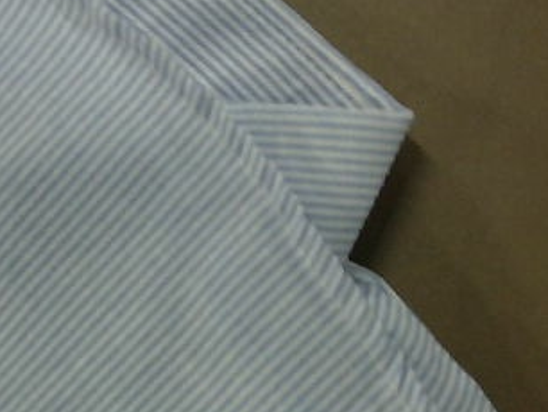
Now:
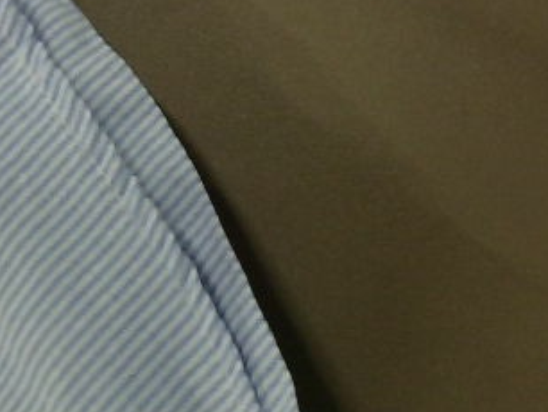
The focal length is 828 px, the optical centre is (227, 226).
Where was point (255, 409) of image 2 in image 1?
out of view
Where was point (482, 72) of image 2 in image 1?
out of view
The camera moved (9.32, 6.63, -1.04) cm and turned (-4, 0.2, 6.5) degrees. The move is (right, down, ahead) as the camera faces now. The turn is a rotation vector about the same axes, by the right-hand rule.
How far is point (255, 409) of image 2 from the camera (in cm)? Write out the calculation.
Match in image 1: out of view, so can't triangulate
Estimated depth ≈ 16.5 cm
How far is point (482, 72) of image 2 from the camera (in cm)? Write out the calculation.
Match in image 1: out of view, so can't triangulate
Estimated depth ≈ 17.7 cm
